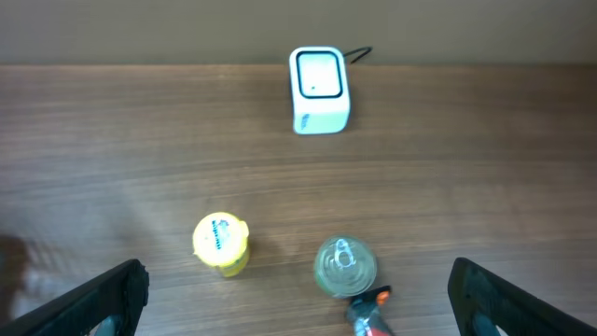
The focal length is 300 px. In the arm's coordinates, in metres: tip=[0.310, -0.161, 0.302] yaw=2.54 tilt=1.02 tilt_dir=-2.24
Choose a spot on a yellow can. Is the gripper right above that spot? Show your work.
Yellow can: at (221, 245)
Where the gripper would land: (269, 335)
Error right in the image ≈ -0.057 m
Error up in the image ≈ 0.077 m
Image right, in the arm's axes = (cos(yaw), sin(yaw)) = (cos(2.54), sin(2.54)) = (-0.824, 0.566)
Image up, in the arm's axes = (-sin(yaw), cos(yaw)) = (-0.566, -0.824)
Move = error right * image right + error up * image up = -0.057 * (-0.824, 0.566) + 0.077 * (-0.566, -0.824) = (0.003, -0.096) m
Goal = tip + move = (0.310, -0.161) + (0.003, -0.096) = (0.313, -0.257) m
Length of the move = sqrt(0.003^2 + (-0.096)^2) = 0.096 m
Lined up (within 0.02 m)? 0.096 >= 0.02, so no
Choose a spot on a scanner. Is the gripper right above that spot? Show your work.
Scanner: at (319, 89)
Where the gripper would land: (269, 335)
Error right in the image ≈ 0.058 m
Error up in the image ≈ 0.339 m
Image right, in the arm's axes = (cos(yaw), sin(yaw)) = (cos(2.54), sin(2.54)) = (-0.824, 0.566)
Image up, in the arm's axes = (-sin(yaw), cos(yaw)) = (-0.566, -0.824)
Move = error right * image right + error up * image up = 0.058 * (-0.824, 0.566) + 0.339 * (-0.566, -0.824) = (-0.240, -0.247) m
Goal = tip + move = (0.310, -0.161) + (-0.240, -0.247) = (0.070, -0.408) m
Length of the move = sqrt((-0.240)^2 + (-0.247)^2) = 0.344 m
Lined up (within 0.02 m)? 0.344 >= 0.02, so no
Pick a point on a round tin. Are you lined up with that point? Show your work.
Round tin: at (344, 266)
Where the gripper would land: (269, 335)
Error right in the image ≈ 0.089 m
Error up in the image ≈ 0.076 m
Image right, in the arm's axes = (cos(yaw), sin(yaw)) = (cos(2.54), sin(2.54)) = (-0.824, 0.566)
Image up, in the arm's axes = (-sin(yaw), cos(yaw)) = (-0.566, -0.824)
Move = error right * image right + error up * image up = 0.089 * (-0.824, 0.566) + 0.076 * (-0.566, -0.824) = (-0.116, -0.012) m
Goal = tip + move = (0.310, -0.161) + (-0.116, -0.012) = (0.194, -0.173) m
Length of the move = sqrt((-0.116)^2 + (-0.012)^2) = 0.117 m
Lined up (within 0.02 m)? 0.117 >= 0.02, so no
